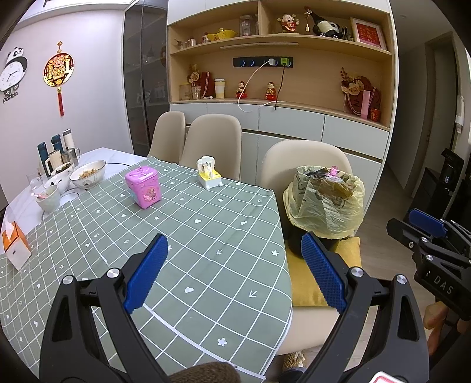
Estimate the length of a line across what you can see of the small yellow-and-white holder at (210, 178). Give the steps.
Actual size ≈ 9.9 cm
Edge pixels: (201, 157), (213, 187)
Apparent size = √((213 − 201)² + (187 − 157)²) = 32 px
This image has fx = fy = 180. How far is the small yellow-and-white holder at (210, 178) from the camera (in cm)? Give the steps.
Distance = focal length × actual size / apparent size = 180 × 9.9 / 32 = 55.7 cm
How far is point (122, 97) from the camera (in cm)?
166.8
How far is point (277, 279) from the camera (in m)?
0.29
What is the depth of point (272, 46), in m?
1.03
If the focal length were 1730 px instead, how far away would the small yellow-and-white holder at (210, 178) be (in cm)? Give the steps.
Distance = focal length × actual size / apparent size = 1730 × 9.9 / 32 = 535.2 cm
